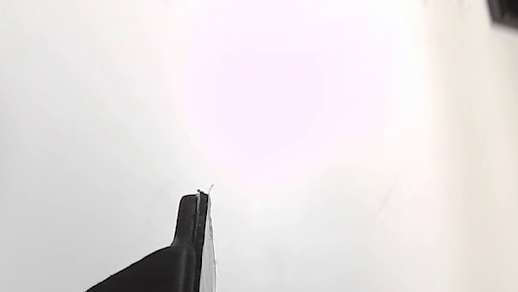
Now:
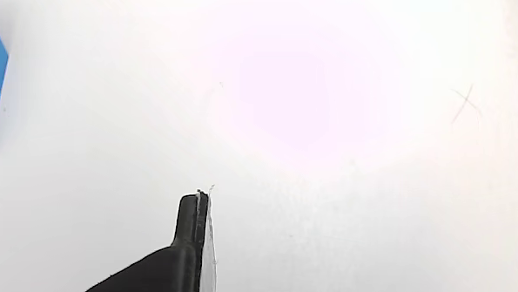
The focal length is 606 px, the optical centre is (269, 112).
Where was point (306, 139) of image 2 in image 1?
[237, 249]
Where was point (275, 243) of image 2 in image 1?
out of view
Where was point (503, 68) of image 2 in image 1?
[424, 181]
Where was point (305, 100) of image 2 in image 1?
[238, 213]
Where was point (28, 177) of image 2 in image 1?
out of view
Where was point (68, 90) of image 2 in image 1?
[31, 192]
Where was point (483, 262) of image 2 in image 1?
out of view
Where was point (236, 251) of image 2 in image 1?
out of view
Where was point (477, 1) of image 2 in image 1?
[408, 114]
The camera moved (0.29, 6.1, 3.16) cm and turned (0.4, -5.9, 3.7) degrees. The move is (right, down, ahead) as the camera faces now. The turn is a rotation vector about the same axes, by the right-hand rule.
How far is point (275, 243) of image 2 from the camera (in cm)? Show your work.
Same point in image 1: out of view, so can't triangulate
Depth ≈ 25.3 cm
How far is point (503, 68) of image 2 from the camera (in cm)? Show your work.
Same point in image 1: (424, 181)
Lens distortion: too large to triangulate
Depth ≈ 30.6 cm
